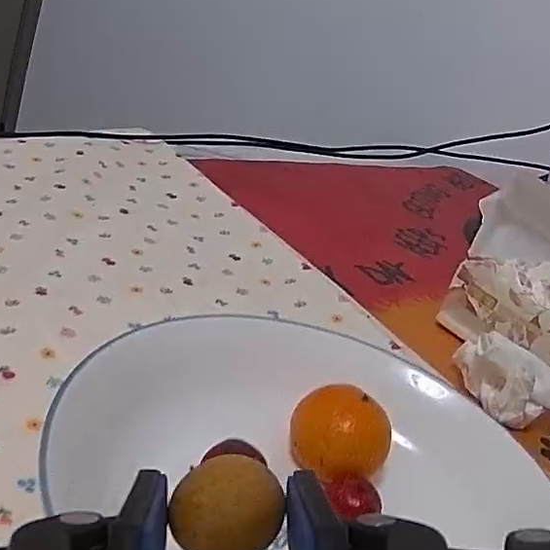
Would the brown round fruit located at 229,502 lead if the small orange located at 343,432 and the brown round fruit located at 229,502 got reeled in toward the camera together?
=> yes
For a narrow frame that holds only half the photo, right or left, which half should go in so the part of the white plate located at 169,388 is excluded?
=> right
If both were the same real size, which would look bigger in the photo: the small orange located at 343,432 or the brown round fruit located at 229,502?
=> the brown round fruit
When the small orange located at 343,432 and the brown round fruit located at 229,502 are slid together sideways, which edge of the small orange located at 343,432 makes contact, right or left?
=> left
